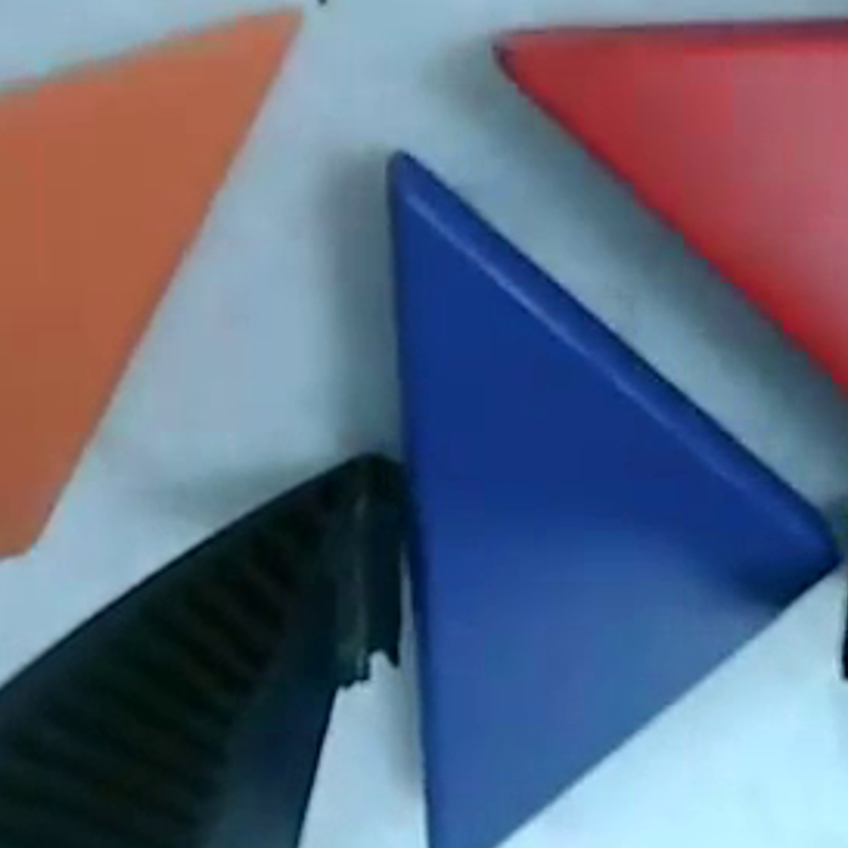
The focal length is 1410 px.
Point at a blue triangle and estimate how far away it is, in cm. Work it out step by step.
Position in the image: (604, 548)
Opposite edges: (422, 520), (800, 497)
Size in pixels = √((800 - 422)² + (520 - 497)²) = 379 px
True size ≈ 2.9 cm
Distance = focal length × true size / size in pixels = 1410 × 2.9 / 379 = 10.8 cm
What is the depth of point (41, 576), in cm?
11.7
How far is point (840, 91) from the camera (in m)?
0.090
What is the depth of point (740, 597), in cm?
10.9
